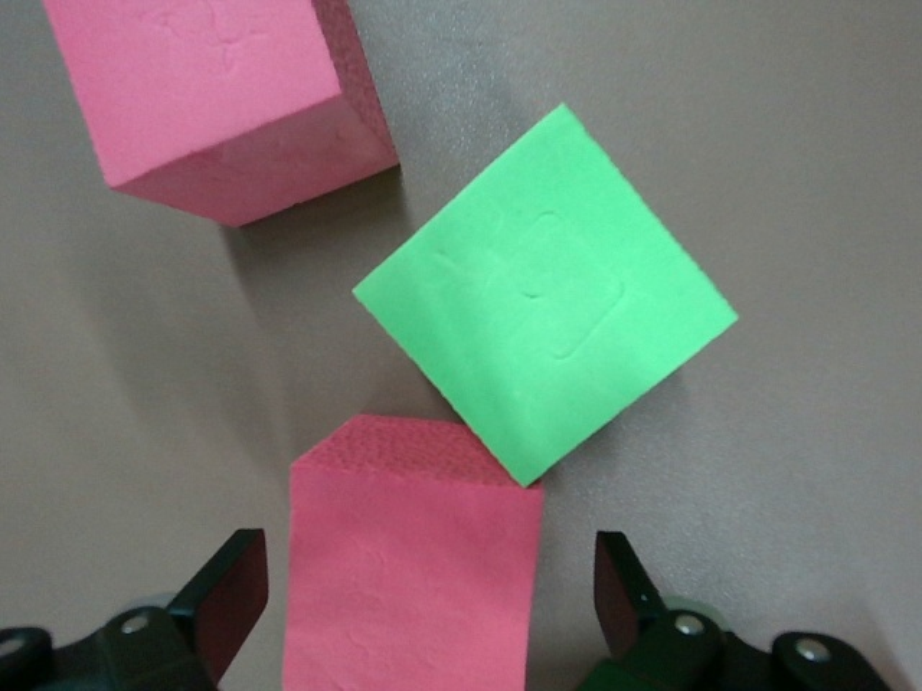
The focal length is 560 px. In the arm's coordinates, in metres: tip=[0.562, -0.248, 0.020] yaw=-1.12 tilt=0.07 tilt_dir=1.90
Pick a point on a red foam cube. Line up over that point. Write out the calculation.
Red foam cube: at (411, 577)
Spot straight below the gripper: (430, 562)
Offset right in the image ~ 0.000 m
Offset up in the image ~ 0.011 m (as if seen from straight overhead; perspective puts the point's pixel below the landing spot)
Image right, in the arm's axes = (cos(yaw), sin(yaw)) = (cos(-1.12), sin(-1.12)) = (0.436, -0.900)
Image up, in the arm's axes = (-sin(yaw), cos(yaw)) = (0.900, 0.436)
Move = offset right * image right + offset up * image up = 0.000 * (0.436, -0.900) + 0.011 * (0.900, 0.436) = (0.010, 0.005) m
Target = tip + move = (0.562, -0.248) + (0.010, 0.005) = (0.572, -0.243) m
Distance to move = sqrt(0.010**2 + 0.005**2) = 0.011 m
Lined up already (within 0.02 m)? 0.011 < 0.02, so yes
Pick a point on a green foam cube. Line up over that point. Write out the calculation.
Green foam cube: at (546, 324)
Spot straight below the gripper: (430, 562)
Offset right in the image ~ 0.032 m
Offset up in the image ~ 0.070 m
Image right, in the arm's axes = (cos(yaw), sin(yaw)) = (cos(-1.12), sin(-1.12)) = (0.436, -0.900)
Image up, in the arm's axes = (-sin(yaw), cos(yaw)) = (0.900, 0.436)
Move = offset right * image right + offset up * image up = 0.032 * (0.436, -0.900) + 0.070 * (0.900, 0.436) = (0.077, 0.002) m
Target = tip + move = (0.562, -0.248) + (0.077, 0.002) = (0.639, -0.246) m
Distance to move = sqrt(0.077**2 + 0.002**2) = 0.077 m
Lined up already (within 0.02 m)? 0.077 >= 0.02, so no
